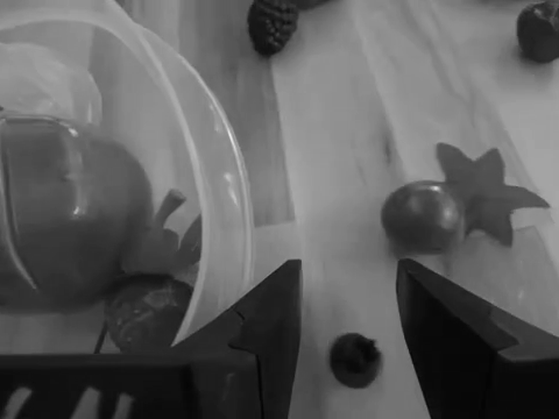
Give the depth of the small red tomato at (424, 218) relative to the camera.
approximately 11.0 cm
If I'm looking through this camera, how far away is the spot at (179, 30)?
approximately 19.5 cm
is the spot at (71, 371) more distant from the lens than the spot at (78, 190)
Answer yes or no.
no
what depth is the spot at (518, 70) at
approximately 14.9 cm
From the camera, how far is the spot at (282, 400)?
approximately 8.0 cm
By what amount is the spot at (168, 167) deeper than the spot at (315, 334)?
approximately 3.7 cm
